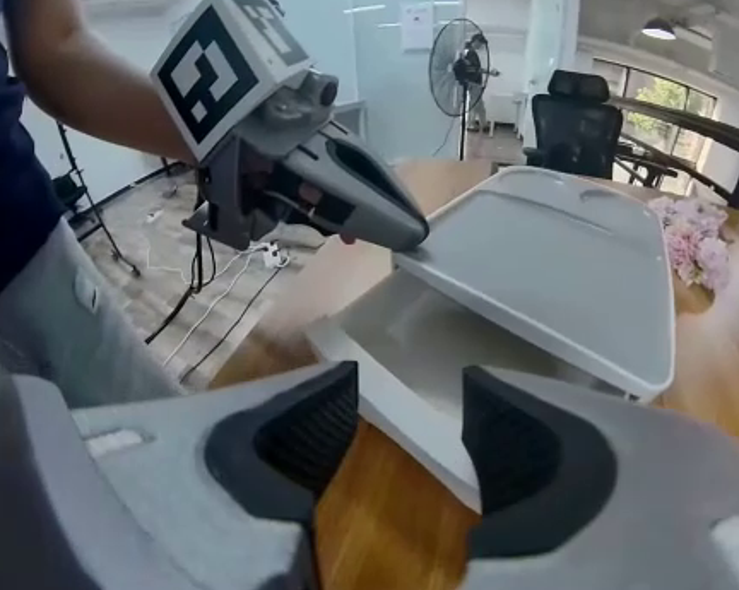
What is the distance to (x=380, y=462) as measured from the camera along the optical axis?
169mm

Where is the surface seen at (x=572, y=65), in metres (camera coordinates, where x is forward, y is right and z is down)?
(1.300, 1.837, -2.031)

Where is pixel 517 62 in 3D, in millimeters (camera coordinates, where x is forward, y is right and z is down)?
(2168, 1926, -3039)

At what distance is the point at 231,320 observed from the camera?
1276 mm

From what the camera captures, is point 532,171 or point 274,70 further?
point 532,171

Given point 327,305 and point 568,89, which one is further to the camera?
point 568,89

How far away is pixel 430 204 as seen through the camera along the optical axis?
409mm

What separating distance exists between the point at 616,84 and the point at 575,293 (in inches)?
221.71

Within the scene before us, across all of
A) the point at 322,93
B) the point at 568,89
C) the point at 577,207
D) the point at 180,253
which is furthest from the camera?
the point at 180,253

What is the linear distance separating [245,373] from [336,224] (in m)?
0.157

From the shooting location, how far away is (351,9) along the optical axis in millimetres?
1679

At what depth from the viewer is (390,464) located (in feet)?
0.549

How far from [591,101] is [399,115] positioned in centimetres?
203.3

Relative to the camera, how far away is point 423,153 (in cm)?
253.9

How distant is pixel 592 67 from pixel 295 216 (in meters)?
5.522

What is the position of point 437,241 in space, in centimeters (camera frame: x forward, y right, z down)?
(19.0, 5.2, -4.0)

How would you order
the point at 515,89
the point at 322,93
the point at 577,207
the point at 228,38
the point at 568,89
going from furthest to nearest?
the point at 515,89 > the point at 568,89 > the point at 577,207 > the point at 322,93 > the point at 228,38

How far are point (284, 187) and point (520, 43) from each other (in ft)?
13.584

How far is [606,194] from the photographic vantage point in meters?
0.205

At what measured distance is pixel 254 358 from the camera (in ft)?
0.768

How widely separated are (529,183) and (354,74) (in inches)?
119.12

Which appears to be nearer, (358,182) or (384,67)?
(358,182)

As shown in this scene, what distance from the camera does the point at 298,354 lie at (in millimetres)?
232
